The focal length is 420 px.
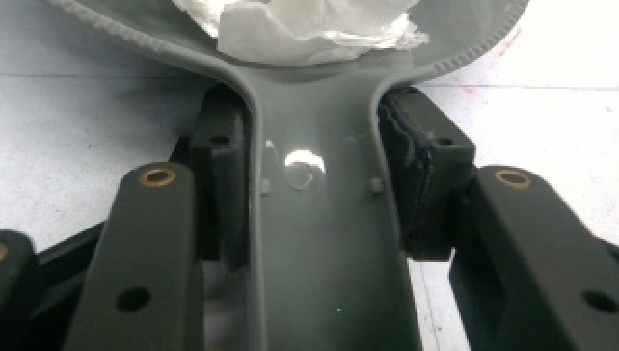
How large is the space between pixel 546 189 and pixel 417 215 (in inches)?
0.87

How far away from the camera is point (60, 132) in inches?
3.68

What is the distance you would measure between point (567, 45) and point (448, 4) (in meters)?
0.063

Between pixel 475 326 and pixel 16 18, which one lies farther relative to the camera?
pixel 16 18

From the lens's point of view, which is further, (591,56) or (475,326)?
(591,56)

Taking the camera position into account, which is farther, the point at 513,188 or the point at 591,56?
the point at 591,56

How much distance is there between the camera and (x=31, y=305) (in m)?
0.055

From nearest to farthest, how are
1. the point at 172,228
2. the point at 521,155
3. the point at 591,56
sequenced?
the point at 172,228 < the point at 521,155 < the point at 591,56

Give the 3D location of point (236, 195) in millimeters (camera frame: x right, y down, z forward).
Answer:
(-14, 4, 77)

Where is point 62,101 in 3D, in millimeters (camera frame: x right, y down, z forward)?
(-59, -18, 95)

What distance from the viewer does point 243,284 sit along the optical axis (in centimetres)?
9.6

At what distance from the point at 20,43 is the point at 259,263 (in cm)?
8.0

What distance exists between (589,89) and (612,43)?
0.030m

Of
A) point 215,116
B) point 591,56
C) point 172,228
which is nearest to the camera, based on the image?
point 172,228

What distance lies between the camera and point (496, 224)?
6.7 cm

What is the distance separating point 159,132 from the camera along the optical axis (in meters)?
0.102

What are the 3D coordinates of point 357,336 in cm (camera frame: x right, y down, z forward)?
(0.8, 2.7, 7.1)

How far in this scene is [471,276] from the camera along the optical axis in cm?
7.6

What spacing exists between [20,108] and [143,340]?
2.95 inches

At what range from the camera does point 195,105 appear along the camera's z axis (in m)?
0.100

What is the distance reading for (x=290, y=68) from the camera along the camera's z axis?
0.103 meters

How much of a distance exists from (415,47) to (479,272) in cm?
6.7

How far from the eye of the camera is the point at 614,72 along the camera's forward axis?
166 millimetres
